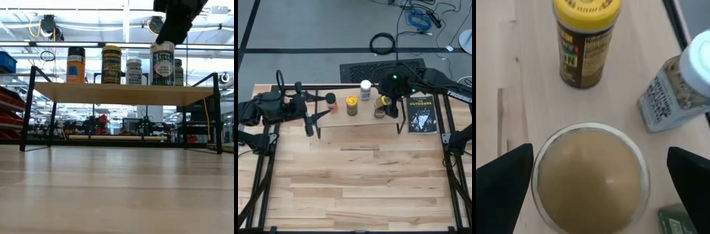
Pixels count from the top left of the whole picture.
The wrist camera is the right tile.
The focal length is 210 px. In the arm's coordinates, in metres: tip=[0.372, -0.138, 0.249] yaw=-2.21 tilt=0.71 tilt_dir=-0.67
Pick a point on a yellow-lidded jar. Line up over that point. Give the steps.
Yellow-lidded jar: pixel (585, 38)
Spot straight below the gripper: (602, 154)
Error right in the picture ~ -0.008 m
Error up in the picture ~ 0.088 m
Picture right, in the arm's axes = (cos(yaw), sin(yaw)) = (cos(-2.21), sin(-2.21)) = (-0.597, -0.803)
Picture up, in the arm's axes = (-sin(yaw), cos(yaw)) = (0.803, -0.597)
Move = error right * picture right + error up * picture up = -0.008 * (-0.597, -0.803) + 0.088 * (0.803, -0.597) = (0.075, -0.046) m
New position = tip + move = (0.372, -0.138) + (0.075, -0.046) = (0.447, -0.184) m
Length of the move = sqrt(0.075**2 + (-0.046)**2) = 0.088 m
Lined up before moving (within 0.02 m)? 0.088 >= 0.02, so no
